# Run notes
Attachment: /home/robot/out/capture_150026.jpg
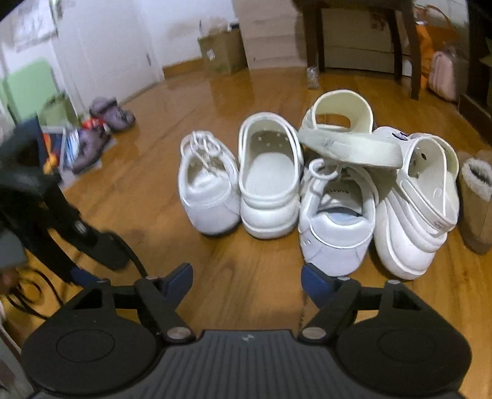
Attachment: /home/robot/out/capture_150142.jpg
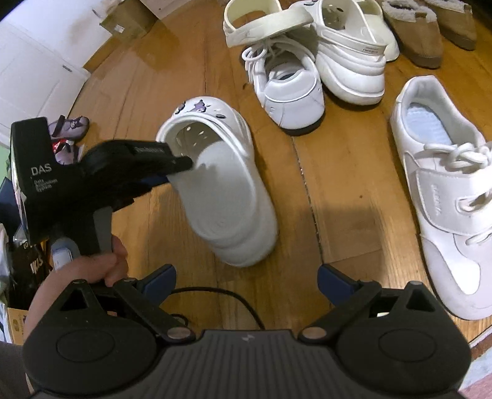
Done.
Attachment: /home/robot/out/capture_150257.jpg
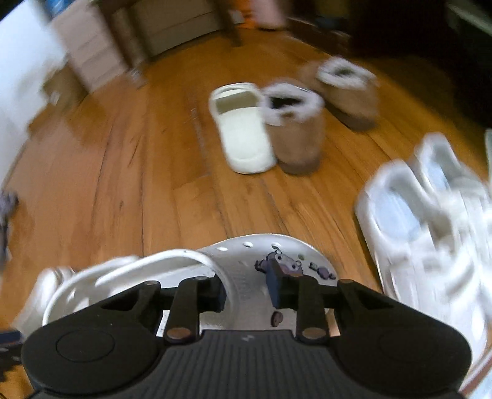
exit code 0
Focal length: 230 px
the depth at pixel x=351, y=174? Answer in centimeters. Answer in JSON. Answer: {"result_cm": 30.3}
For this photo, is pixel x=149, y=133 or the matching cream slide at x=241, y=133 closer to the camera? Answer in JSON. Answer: {"result": "matching cream slide at x=241, y=133"}
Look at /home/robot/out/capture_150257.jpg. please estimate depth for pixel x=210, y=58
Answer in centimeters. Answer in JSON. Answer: {"result_cm": 72.0}
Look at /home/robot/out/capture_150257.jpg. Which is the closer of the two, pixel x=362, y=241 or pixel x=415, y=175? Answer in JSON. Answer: {"result": "pixel x=415, y=175"}
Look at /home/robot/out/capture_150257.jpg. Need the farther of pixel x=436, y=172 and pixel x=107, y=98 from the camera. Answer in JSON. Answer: {"result": "pixel x=107, y=98"}
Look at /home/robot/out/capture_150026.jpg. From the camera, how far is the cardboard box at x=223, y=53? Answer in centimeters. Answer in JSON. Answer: {"result_cm": 109.8}
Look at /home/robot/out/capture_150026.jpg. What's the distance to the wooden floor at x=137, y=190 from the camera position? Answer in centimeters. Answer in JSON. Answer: {"result_cm": 46.5}
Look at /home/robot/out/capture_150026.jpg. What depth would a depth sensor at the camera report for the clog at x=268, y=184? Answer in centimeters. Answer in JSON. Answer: {"result_cm": 31.3}
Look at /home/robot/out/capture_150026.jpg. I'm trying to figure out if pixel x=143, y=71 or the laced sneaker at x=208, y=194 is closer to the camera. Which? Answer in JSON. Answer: {"result": "laced sneaker at x=208, y=194"}
